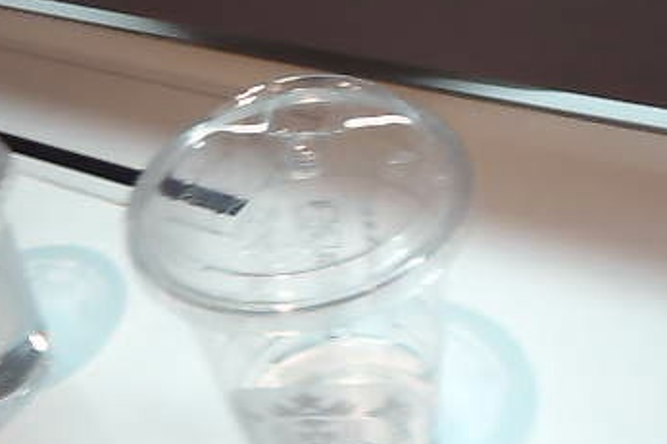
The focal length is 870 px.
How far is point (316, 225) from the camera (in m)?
0.23
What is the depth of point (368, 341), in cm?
23.1
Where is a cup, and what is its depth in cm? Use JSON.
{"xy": [296, 220], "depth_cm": 22.9}
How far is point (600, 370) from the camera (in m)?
0.36
